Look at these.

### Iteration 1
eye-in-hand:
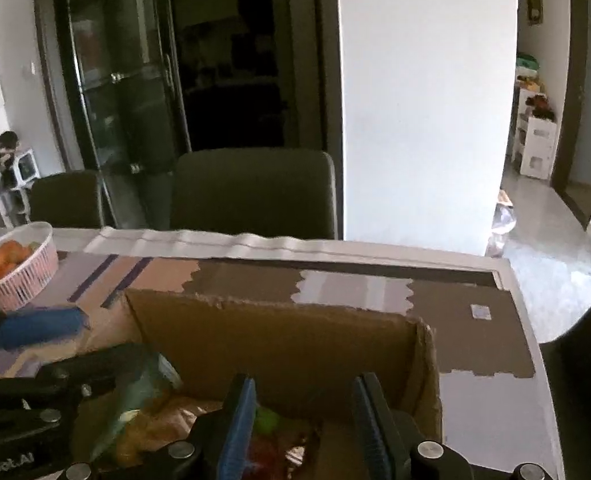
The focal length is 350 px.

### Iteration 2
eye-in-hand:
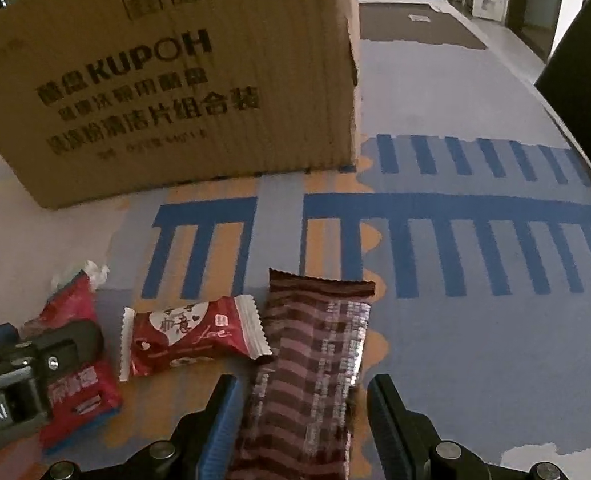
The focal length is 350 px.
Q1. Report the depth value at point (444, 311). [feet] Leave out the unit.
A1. 0.5

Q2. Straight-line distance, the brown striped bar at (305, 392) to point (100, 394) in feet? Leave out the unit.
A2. 0.3

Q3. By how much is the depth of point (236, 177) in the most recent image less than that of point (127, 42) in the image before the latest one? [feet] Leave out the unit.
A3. 3.8

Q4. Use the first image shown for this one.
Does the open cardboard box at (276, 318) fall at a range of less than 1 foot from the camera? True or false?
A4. true

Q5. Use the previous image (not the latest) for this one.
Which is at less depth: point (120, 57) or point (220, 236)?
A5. point (220, 236)

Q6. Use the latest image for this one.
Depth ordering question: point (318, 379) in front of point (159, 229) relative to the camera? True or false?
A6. true

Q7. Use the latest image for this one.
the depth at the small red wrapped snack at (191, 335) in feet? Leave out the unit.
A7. 0.4

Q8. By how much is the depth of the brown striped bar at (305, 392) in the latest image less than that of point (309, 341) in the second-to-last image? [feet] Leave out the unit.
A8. 0.4

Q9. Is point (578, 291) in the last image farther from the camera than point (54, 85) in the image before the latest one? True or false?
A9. false

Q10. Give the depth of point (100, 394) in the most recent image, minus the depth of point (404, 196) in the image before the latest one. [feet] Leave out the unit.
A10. -3.9

